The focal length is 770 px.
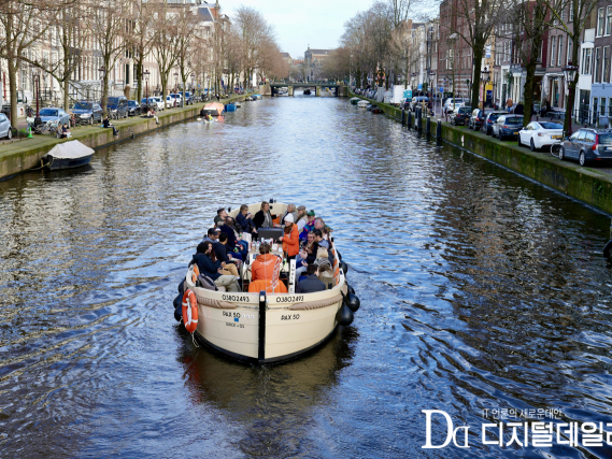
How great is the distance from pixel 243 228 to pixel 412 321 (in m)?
5.73

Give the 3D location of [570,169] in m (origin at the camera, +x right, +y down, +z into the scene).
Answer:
(10.39, -2.36, 30.44)

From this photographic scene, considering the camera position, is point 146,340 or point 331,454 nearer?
point 331,454

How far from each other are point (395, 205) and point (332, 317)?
16.0 metres

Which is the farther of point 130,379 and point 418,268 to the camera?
point 418,268

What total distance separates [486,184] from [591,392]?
23.1 metres

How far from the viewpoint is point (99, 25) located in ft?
191

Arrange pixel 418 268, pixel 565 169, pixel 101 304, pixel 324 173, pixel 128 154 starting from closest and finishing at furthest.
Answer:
pixel 101 304
pixel 418 268
pixel 565 169
pixel 324 173
pixel 128 154

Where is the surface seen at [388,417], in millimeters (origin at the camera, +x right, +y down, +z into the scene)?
(1234, 2804, 11511)

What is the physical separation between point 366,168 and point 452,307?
25014 millimetres

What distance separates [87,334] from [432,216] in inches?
606

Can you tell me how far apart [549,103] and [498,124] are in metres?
24.9

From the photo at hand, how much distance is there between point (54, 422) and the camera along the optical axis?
440 inches

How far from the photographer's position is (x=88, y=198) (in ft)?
98.9

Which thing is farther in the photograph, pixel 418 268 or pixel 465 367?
pixel 418 268

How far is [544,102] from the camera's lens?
69634mm

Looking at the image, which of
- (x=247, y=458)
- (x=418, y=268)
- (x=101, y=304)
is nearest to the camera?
(x=247, y=458)

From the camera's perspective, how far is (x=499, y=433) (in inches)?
430

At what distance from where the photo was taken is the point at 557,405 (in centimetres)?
1181

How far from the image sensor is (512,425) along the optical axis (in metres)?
11.2

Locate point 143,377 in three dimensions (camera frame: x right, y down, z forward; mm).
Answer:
(-2715, 2482, 12860)

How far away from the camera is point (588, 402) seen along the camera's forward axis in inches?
469

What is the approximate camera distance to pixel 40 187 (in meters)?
32.5
